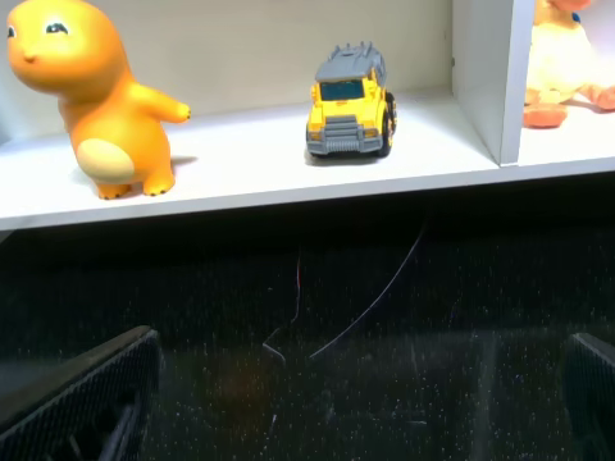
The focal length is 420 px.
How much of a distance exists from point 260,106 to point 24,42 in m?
0.254

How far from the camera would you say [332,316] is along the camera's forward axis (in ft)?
1.066

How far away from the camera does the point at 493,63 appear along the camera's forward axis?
0.924 feet

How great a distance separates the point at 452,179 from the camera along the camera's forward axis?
292mm

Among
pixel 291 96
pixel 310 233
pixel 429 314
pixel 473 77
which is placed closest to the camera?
pixel 429 314

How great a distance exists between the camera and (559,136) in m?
0.295

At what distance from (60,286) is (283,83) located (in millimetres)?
310

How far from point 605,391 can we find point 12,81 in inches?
23.63

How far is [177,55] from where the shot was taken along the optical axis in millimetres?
454

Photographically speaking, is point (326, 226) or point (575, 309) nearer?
point (575, 309)

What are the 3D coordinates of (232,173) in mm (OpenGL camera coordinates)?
(-60, 46, -342)

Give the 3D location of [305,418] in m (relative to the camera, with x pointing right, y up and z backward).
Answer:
(-0.001, -0.116, -0.256)

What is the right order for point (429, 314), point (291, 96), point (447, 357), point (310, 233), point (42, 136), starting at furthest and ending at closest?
point (42, 136) → point (291, 96) → point (310, 233) → point (429, 314) → point (447, 357)

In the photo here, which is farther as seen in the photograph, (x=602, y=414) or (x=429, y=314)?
(x=429, y=314)

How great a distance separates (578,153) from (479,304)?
128mm

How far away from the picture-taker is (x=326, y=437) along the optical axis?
243 mm

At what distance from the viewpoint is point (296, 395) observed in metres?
0.272

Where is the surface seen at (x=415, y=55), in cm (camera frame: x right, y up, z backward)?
(11.5, 18.5, -43.1)

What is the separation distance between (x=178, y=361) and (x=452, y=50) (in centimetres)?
37.9

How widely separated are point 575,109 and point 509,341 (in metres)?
0.200

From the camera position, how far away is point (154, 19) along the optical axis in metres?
0.435

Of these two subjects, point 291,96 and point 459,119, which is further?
point 291,96

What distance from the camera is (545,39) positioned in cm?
30.8
